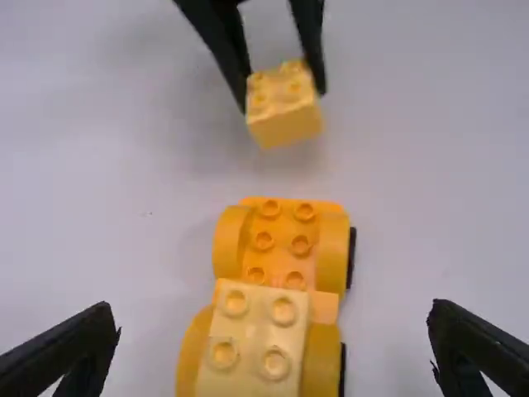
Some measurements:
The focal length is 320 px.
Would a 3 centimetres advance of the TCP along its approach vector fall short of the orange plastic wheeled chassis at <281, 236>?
yes
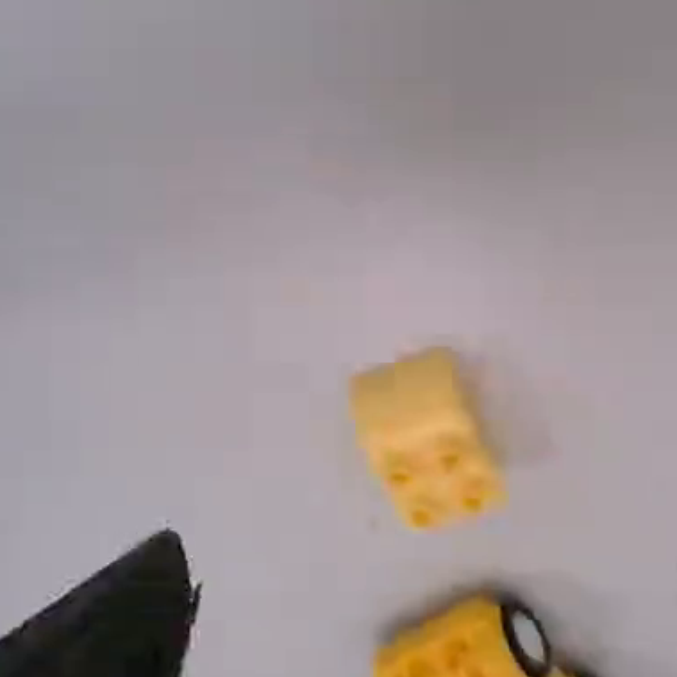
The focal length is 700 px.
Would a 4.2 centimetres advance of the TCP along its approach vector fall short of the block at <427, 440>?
yes
